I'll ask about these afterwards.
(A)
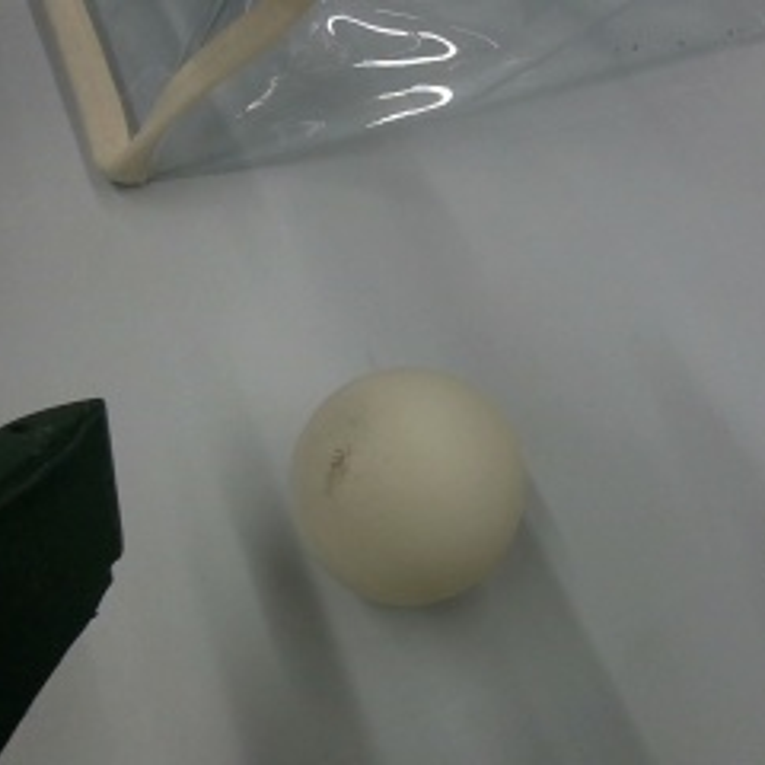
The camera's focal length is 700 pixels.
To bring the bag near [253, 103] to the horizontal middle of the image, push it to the right.
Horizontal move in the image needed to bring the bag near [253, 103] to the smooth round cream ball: right.
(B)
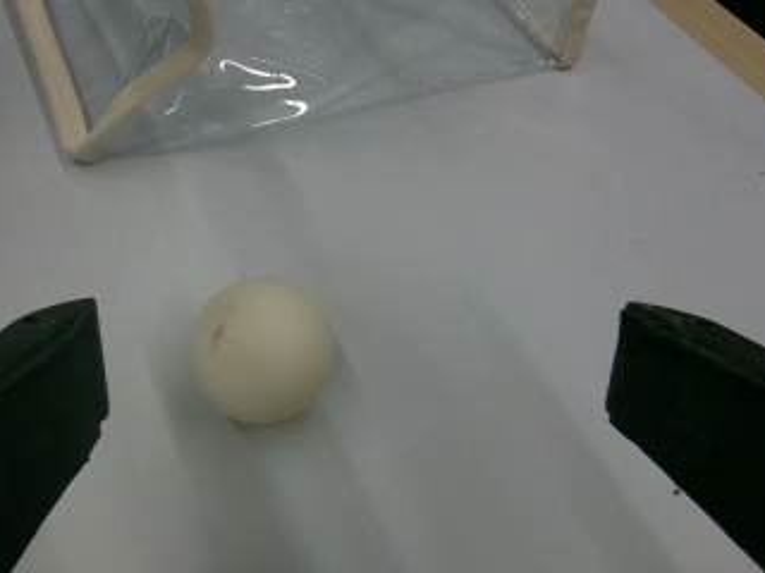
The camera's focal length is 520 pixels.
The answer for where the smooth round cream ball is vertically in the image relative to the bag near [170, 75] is down.
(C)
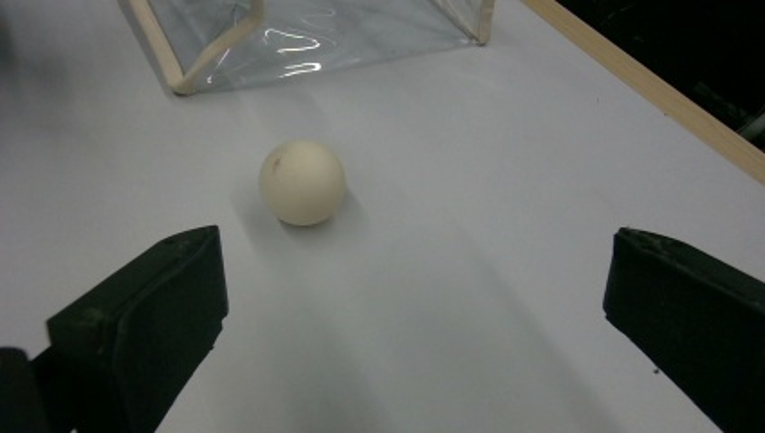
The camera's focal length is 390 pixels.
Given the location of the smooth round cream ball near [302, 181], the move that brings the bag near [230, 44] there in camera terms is 52 millimetres to the right, 82 millimetres down and 55 millimetres back.
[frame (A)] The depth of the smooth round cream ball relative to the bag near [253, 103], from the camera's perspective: closer.
